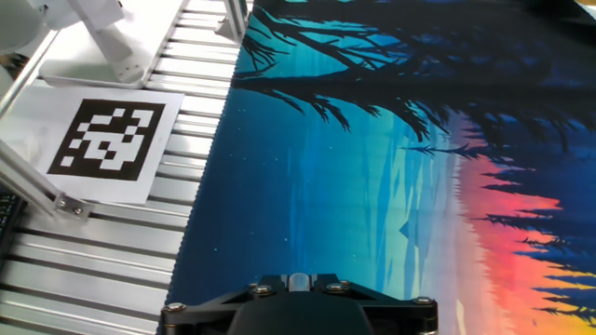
- depth from camera for the point at (387,105)
Round it.
- Around 0.68 meters
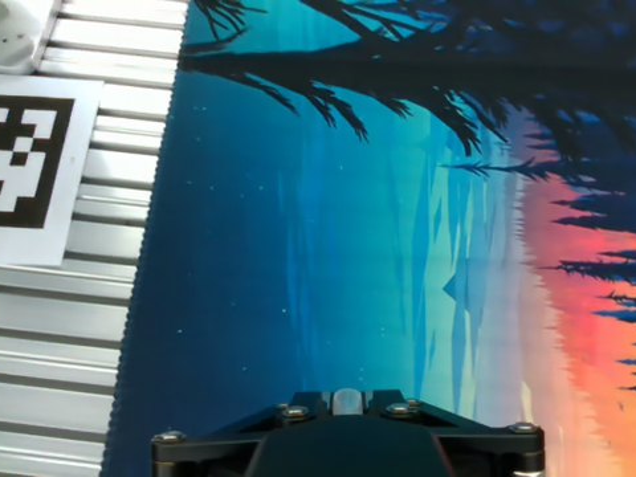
- depth from camera for the point at (65,325)
Round it.
- Around 0.57 meters
